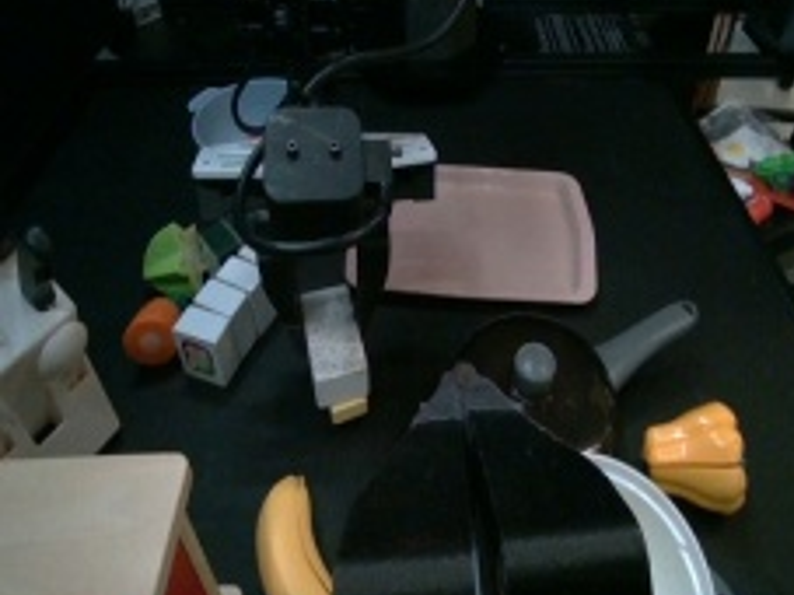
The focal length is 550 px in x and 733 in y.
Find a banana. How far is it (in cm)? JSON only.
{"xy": [288, 551], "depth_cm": 30.2}
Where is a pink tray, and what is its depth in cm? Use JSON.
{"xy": [487, 232], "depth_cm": 50.2}
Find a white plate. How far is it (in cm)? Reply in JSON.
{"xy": [683, 582], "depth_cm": 27.5}
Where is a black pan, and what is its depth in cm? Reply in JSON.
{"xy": [550, 390], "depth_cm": 35.3}
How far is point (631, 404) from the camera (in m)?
0.400
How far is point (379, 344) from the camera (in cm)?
42.8
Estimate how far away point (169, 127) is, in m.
0.593
